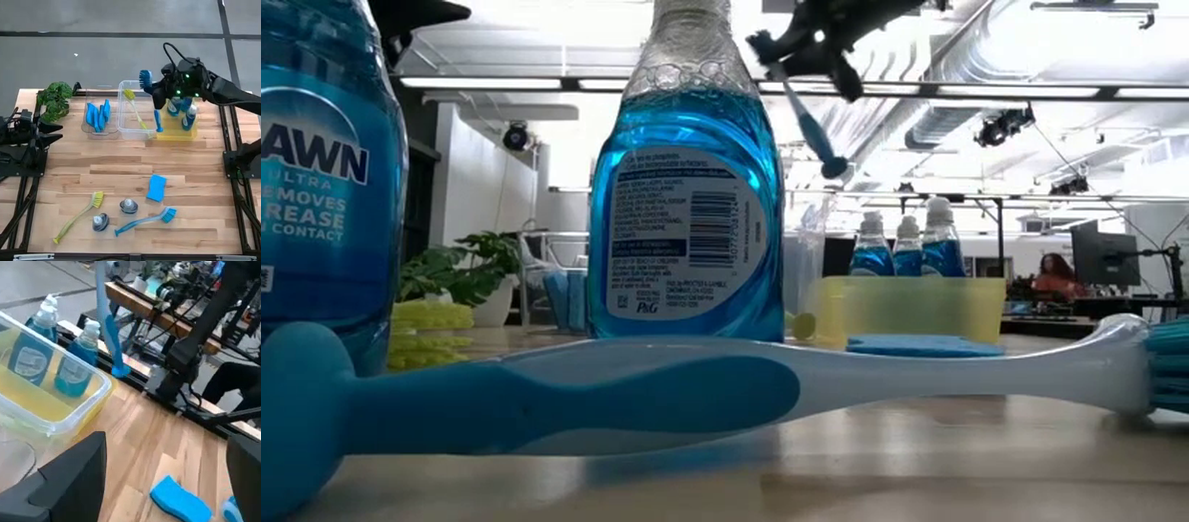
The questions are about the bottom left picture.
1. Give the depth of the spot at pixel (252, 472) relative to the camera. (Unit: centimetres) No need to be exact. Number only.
9
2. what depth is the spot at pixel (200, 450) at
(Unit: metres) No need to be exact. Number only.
0.74
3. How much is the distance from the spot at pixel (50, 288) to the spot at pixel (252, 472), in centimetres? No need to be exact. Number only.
436
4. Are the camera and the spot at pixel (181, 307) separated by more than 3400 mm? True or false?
false
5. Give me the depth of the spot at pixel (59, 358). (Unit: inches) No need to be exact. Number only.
20
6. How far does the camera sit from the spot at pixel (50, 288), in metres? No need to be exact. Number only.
4.08
